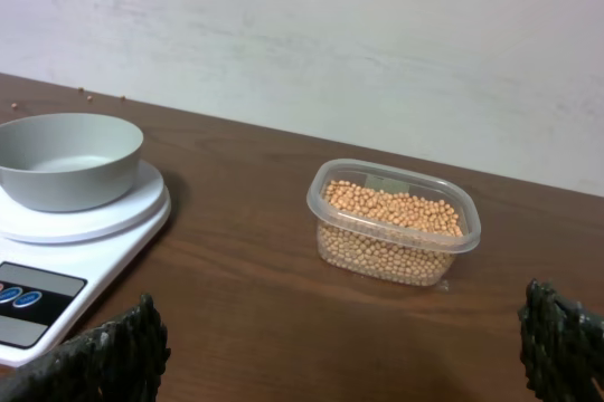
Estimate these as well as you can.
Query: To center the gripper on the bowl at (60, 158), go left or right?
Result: Left.
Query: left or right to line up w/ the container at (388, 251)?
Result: Right.
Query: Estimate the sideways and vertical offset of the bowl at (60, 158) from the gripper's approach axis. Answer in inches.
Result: 10.6 in to the left, 1.5 in down.
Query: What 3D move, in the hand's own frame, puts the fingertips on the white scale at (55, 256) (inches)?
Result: 8.5 in to the left, 3.3 in down, 6.3 in forward.
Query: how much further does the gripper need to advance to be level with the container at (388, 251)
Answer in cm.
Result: 19.8 cm.
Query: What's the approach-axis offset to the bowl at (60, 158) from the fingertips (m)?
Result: 0.262 m.
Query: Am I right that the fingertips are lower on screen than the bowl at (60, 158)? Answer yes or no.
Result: Yes.
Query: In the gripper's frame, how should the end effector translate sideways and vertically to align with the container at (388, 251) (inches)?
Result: 1.8 in to the right, 4.0 in down.
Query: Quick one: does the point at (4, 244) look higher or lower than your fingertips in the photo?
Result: Higher.
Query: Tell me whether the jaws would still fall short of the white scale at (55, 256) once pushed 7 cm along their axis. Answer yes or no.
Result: Yes.
